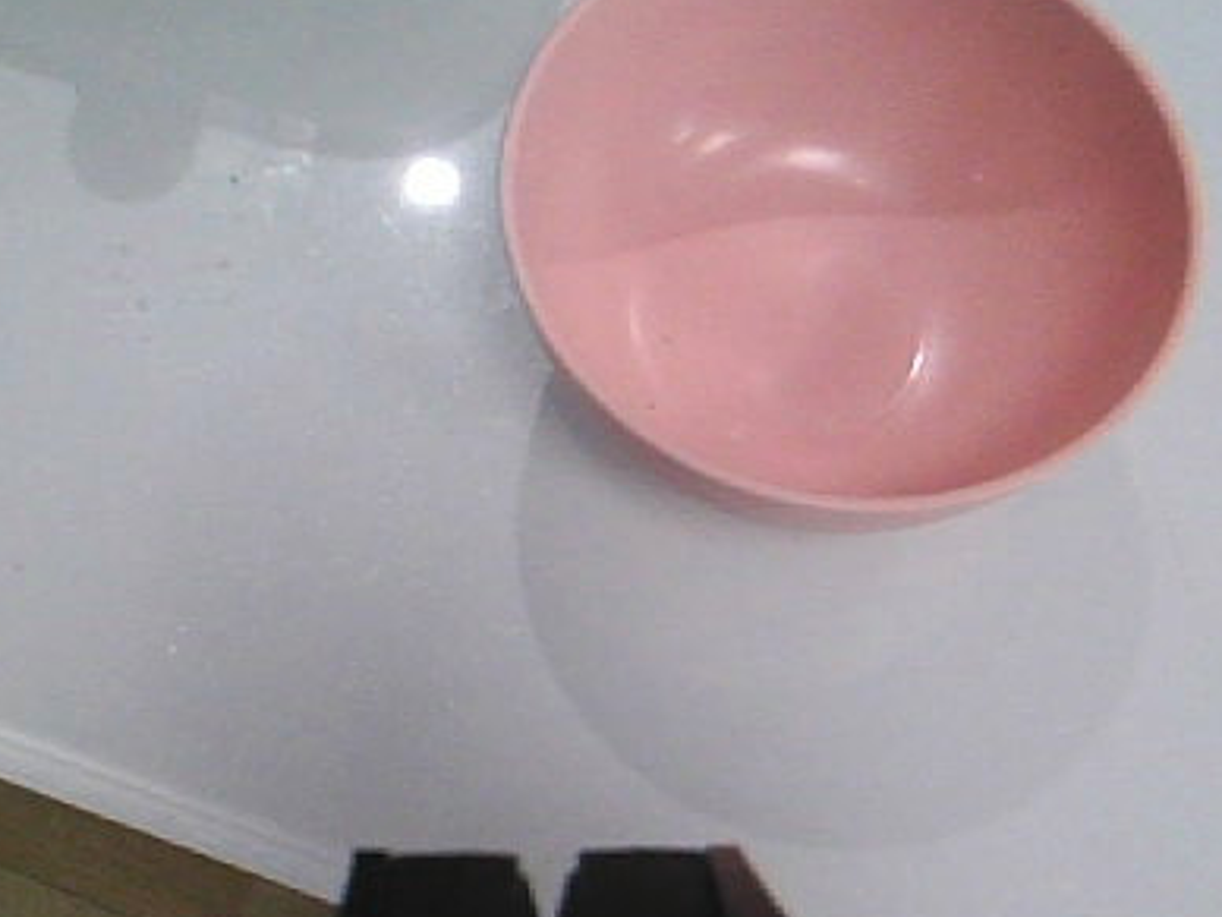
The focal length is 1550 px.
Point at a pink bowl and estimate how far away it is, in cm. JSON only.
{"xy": [855, 222], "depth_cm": 34.7}
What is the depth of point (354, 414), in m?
0.346
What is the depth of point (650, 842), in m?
0.313
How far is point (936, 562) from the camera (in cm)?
33.6
